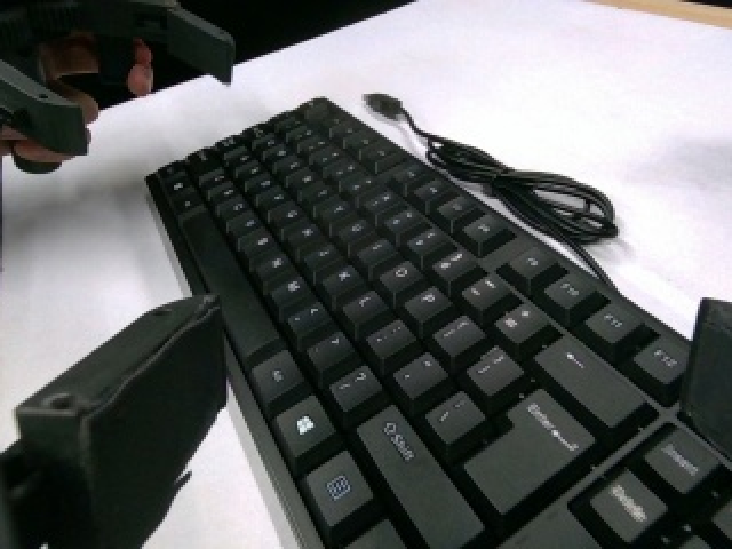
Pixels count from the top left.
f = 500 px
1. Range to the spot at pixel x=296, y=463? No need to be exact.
15 cm.
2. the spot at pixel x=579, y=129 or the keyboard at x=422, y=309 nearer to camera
The keyboard at x=422, y=309.
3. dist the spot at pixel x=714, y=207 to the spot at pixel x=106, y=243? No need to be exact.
32 cm.
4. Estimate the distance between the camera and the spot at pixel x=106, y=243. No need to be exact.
30 cm.
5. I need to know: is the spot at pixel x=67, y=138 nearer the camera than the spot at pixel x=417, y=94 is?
Yes.
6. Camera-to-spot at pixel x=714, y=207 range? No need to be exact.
21 cm.
